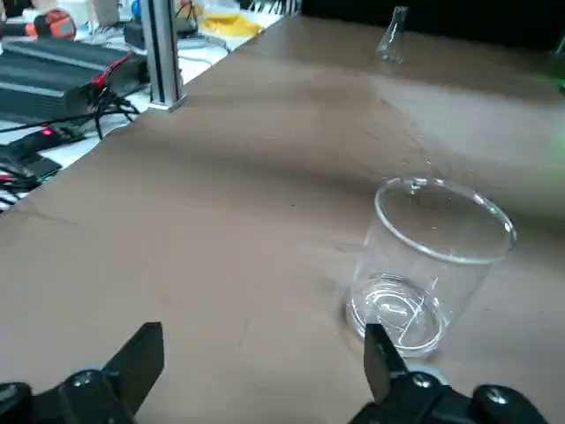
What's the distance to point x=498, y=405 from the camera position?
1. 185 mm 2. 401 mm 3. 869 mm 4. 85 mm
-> 4. 85 mm
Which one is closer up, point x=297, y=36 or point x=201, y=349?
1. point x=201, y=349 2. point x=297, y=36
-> 1. point x=201, y=349
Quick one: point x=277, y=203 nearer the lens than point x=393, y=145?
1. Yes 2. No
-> 1. Yes
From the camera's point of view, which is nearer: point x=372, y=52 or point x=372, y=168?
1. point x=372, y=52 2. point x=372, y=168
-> 2. point x=372, y=168
